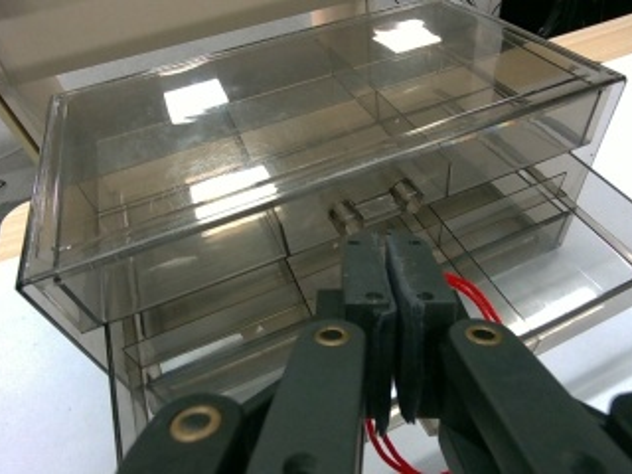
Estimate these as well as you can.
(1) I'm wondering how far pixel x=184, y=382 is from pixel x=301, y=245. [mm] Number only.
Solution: 96
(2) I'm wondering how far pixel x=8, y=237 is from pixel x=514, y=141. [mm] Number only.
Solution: 363
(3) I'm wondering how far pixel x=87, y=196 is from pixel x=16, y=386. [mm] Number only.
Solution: 129
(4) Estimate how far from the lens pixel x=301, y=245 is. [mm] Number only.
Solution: 165
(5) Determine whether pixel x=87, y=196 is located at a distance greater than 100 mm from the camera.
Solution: Yes
